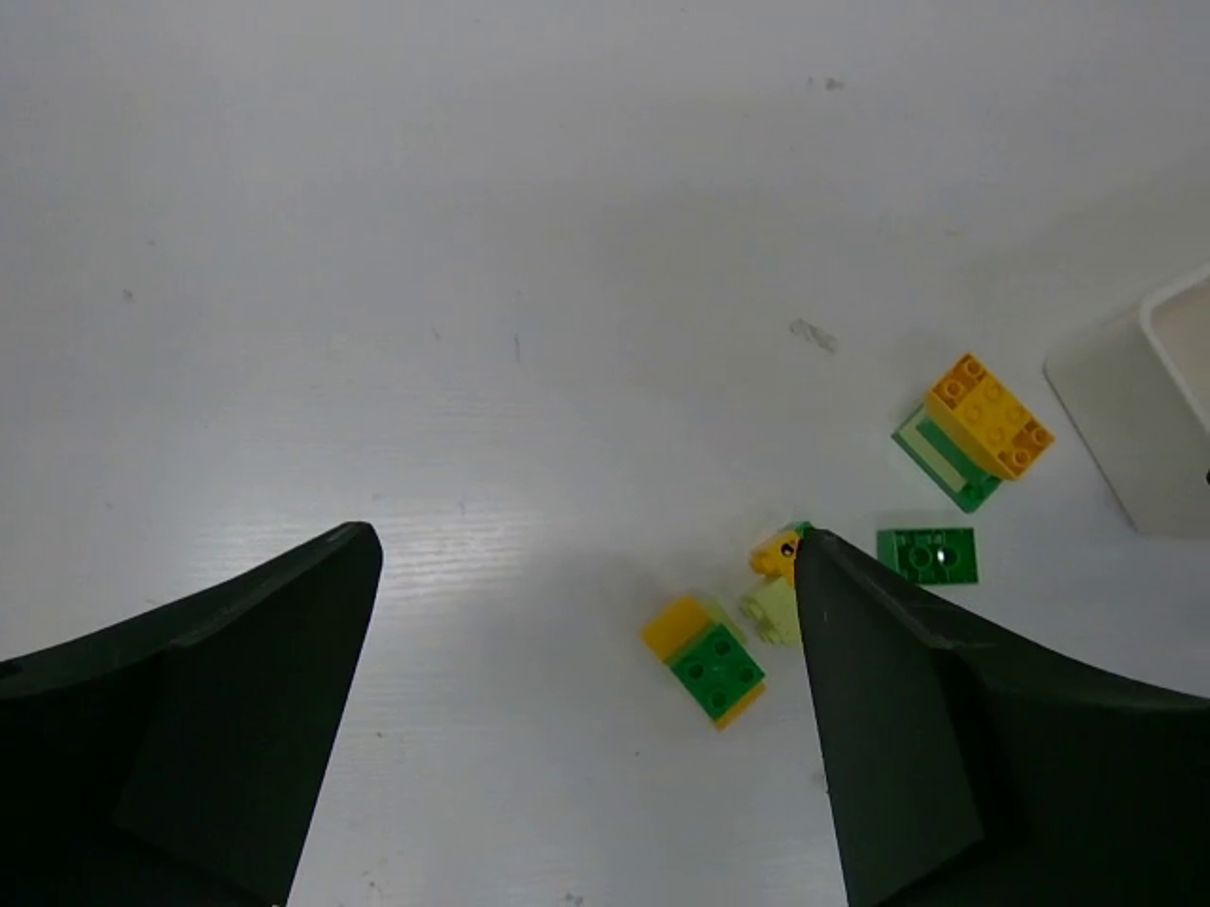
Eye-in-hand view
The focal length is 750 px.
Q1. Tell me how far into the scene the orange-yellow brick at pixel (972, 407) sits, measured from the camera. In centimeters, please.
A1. about 37.2 cm

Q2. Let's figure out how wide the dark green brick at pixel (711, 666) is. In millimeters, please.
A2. about 30 mm

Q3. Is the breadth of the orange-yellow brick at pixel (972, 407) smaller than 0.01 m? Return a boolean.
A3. false

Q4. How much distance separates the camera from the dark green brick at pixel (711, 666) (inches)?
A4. about 13.1 in

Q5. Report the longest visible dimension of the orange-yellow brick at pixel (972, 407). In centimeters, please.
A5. about 6.2 cm

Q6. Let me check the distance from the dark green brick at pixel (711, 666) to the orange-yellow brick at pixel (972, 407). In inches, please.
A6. about 7.3 in

